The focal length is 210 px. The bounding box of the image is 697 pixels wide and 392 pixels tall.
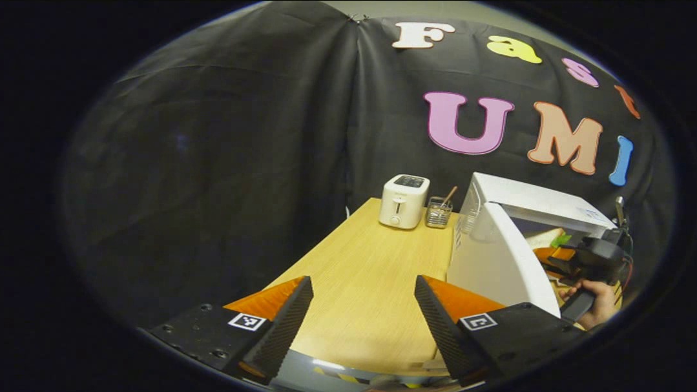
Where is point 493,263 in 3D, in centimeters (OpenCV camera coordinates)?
(18.8, 10.1, 20.8)

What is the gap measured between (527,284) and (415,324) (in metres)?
0.24

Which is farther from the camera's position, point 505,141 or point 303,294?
point 505,141

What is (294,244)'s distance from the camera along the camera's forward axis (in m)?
0.68

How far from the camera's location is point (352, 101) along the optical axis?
72.4 cm

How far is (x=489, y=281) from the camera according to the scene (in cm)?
19.7

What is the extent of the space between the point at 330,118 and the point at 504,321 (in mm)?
731

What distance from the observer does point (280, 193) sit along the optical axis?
0.59 m

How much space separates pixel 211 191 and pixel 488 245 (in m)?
0.56

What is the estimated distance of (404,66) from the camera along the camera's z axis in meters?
0.62

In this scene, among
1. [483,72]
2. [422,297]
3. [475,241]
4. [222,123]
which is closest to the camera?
[422,297]

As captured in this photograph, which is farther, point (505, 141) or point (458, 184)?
point (458, 184)

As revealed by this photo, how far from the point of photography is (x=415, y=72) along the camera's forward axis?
2.012 ft

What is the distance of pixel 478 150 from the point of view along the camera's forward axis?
1.970 ft

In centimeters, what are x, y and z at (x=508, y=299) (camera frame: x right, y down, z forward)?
(16.1, 12.1, 13.8)

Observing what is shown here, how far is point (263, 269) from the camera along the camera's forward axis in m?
0.58

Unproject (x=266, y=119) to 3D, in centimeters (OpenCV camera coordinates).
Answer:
(-22.1, -23.2, 48.5)

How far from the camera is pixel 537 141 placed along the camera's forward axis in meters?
0.47

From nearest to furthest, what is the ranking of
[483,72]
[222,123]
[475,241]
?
[475,241]
[222,123]
[483,72]

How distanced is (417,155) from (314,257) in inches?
21.22

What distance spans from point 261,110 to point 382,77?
0.49 meters

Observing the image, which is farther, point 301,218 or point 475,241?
point 301,218

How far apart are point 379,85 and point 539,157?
0.67 m
